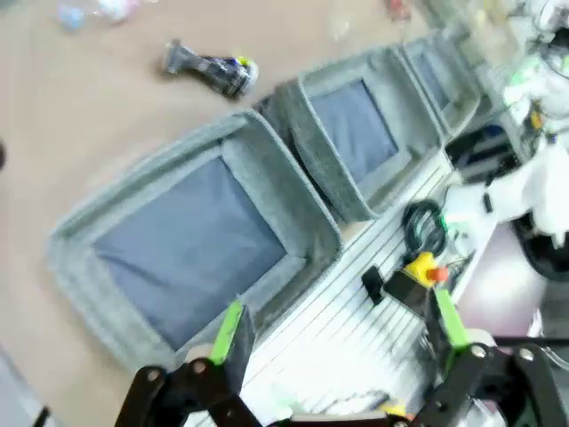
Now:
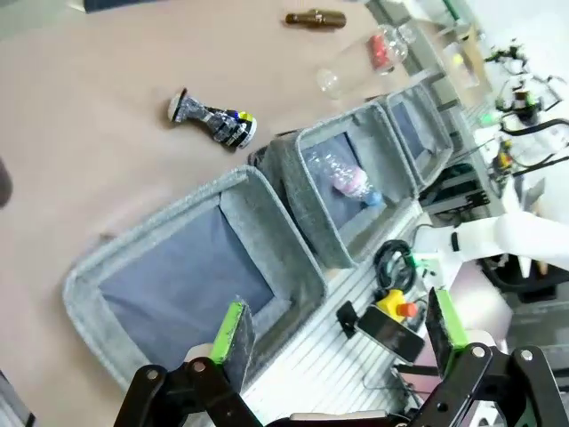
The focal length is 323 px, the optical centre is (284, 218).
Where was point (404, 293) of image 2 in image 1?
[434, 255]
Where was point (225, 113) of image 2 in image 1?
[222, 60]
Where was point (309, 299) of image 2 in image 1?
[324, 255]
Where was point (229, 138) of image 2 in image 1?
[230, 86]
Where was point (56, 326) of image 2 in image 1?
[50, 289]
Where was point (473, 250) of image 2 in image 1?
[506, 209]
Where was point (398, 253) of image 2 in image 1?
[428, 214]
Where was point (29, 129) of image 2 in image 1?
[23, 95]
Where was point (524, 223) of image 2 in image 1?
[559, 179]
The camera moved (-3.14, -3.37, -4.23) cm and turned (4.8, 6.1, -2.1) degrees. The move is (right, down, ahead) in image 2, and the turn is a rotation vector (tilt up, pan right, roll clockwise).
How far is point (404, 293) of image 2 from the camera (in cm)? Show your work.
In image 1: (434, 255)
Lens distortion: too large to triangulate
Estimated depth ~ 88.7 cm
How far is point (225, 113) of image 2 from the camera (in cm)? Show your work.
In image 1: (222, 60)
Lens distortion: too large to triangulate
Estimated depth ~ 44.6 cm
